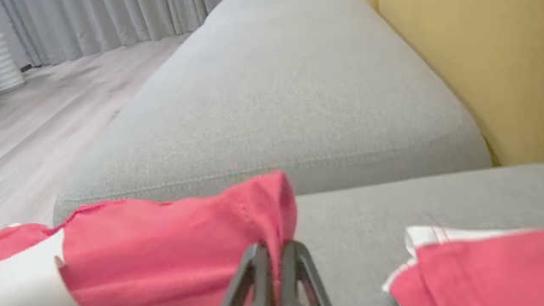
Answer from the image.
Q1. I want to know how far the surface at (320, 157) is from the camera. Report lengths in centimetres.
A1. Depth: 47.1 centimetres.

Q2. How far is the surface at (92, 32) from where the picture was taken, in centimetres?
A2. It's roughly 361.7 centimetres from the lens.

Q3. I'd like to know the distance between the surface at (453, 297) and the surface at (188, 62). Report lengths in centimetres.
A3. Straight line: 78.6 centimetres.

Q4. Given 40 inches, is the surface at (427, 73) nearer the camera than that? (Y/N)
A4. Y

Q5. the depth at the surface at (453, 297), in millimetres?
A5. I'd say 166 millimetres.

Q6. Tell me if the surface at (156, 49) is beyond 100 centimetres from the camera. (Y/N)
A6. Y

